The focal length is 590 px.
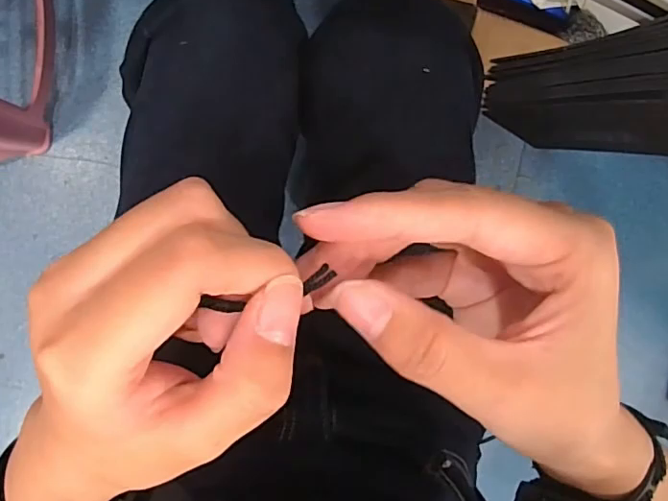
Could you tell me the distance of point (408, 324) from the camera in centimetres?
15.0

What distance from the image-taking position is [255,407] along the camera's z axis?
0.137 m

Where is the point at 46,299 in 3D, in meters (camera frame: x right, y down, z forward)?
(-0.071, 0.013, 0.135)

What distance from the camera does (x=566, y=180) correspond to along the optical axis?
94.7 centimetres

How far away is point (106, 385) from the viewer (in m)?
0.129

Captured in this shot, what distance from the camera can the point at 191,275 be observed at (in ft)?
0.421

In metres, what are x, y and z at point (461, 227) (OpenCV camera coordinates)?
(0.033, -0.006, 0.150)

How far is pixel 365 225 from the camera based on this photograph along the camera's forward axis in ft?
0.485

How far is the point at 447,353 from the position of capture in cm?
14.9

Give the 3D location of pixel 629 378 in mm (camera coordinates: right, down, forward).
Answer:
(608, 270, 1090)

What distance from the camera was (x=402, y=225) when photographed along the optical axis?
5.83 inches

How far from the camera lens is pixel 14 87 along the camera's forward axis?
2.461ft
